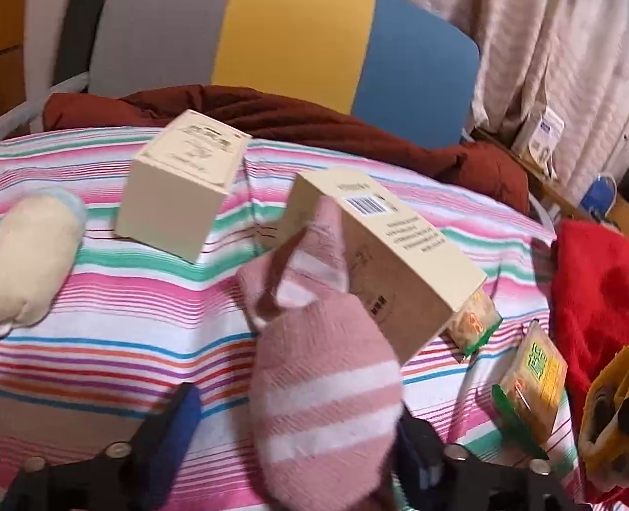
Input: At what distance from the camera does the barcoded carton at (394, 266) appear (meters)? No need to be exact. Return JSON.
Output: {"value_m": 0.12}
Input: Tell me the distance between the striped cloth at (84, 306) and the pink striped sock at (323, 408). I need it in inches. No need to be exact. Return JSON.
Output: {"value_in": 5}
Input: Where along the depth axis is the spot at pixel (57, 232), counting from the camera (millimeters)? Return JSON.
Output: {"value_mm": 103}
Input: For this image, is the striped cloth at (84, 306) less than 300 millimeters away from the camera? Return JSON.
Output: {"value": true}
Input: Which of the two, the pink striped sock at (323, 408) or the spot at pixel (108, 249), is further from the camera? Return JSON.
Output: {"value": "spot at pixel (108, 249)"}
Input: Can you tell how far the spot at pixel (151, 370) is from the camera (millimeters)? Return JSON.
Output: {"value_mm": 109}
